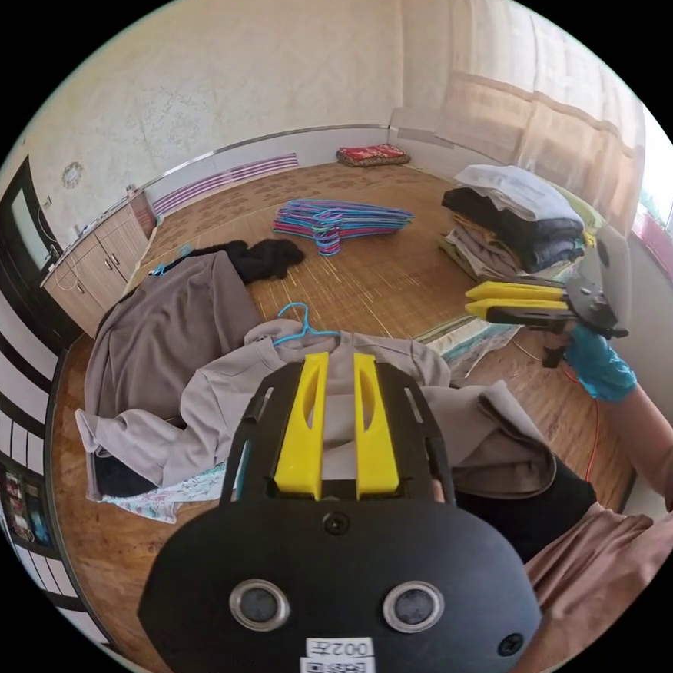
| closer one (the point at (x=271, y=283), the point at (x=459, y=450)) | the point at (x=459, y=450) |
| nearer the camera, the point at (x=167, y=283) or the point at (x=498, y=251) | the point at (x=498, y=251) |
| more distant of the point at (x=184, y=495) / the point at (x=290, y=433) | the point at (x=184, y=495) |
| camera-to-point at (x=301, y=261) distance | 62.1cm |
